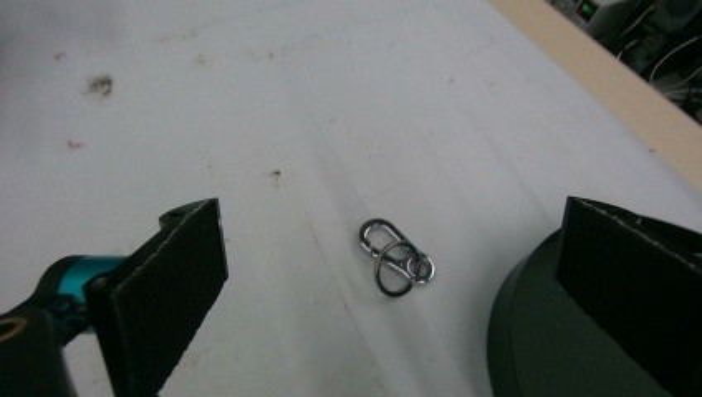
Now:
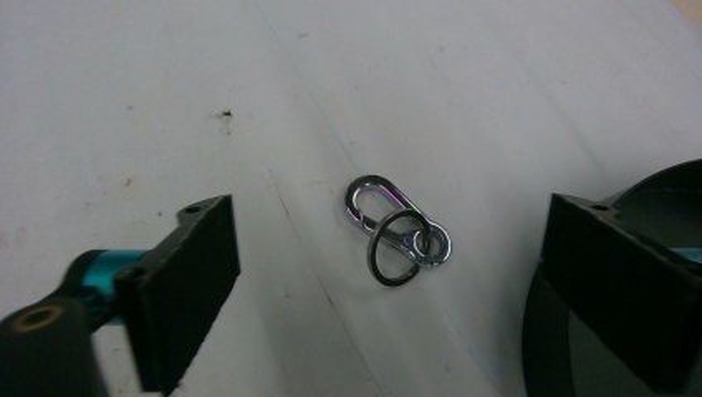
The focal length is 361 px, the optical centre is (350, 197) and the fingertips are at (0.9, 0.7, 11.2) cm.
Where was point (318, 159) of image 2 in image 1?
[341, 206]
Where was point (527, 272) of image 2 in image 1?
[492, 291]
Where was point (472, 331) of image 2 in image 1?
[450, 333]
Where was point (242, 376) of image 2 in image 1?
[279, 358]
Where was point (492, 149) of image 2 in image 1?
[467, 203]
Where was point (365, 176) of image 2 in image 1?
[373, 219]
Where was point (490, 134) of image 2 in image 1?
[466, 193]
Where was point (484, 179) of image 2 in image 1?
[460, 224]
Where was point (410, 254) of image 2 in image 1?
[405, 275]
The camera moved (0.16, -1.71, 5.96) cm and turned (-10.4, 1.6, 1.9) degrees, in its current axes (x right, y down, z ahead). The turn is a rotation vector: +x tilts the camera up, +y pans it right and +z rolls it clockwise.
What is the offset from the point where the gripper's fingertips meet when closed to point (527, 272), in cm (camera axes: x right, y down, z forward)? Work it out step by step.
In image 1: (492, 291)
Lens distortion: small
Corrected for the turn = (492, 291) rotated by (10.4, -1.6, -1.9) degrees = (478, 219)
Parallax in y = 219 - 272 = -53 px
Pixels from centre = 219 - 197 = 22 px
Depth = (focal length · move down - pixels from centre · move ahead) / parallax = (361 · (-1.71) - 22 · 5.96) / (-53) = (-617.31 - 131.12) / (-53) = -748.43 / (-53) = 14.1 cm
Right of the camera = (x - centre x) · depth / focal length = (527 - 350) · 14.1 / 361 = 6.9 cm
Down from the camera = (y - centre y) · depth / focal length = (272 - 197) · 14.1 / 361 = 2.9 cm
From the fingertips = (right, down, depth) - fingertips = (6.9, 2.9, 14.1) - (0.9, 0.7, 11.2) = (6.0, 2.2, 2.9) cm
Is that point where the fingertips would close? no
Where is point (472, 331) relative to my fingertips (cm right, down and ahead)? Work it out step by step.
In image 1: (450, 333)
Lens distortion: small
Corrected for the turn = (450, 333) rotated by (10.4, -1.6, -1.9) degrees = (438, 259)
Parallax in y = 259 - 331 = -72 px
Pixels from centre = 259 - 197 = 62 px
Depth = (focal length · move down - pixels from centre · move ahead) / parallax = (361 · (-1.71) - 62 · 5.96) / (-72) = (-617.31 - 369.52) / (-72) = -986.83 / (-72) = 13.7 cm
Right of the camera = (x - centre x) · depth / focal length = (472 - 350) · 13.7 / 361 = 4.6 cm
Down from the camera = (y - centre y) · depth / focal length = (331 - 197) · 13.7 / 361 = 5.1 cm
From the fingertips = (right, down, depth) - fingertips = (4.6, 5.1, 13.7) - (0.9, 0.7, 11.2) = (3.7, 4.4, 2.5) cm
Is that point where the fingertips would close? no
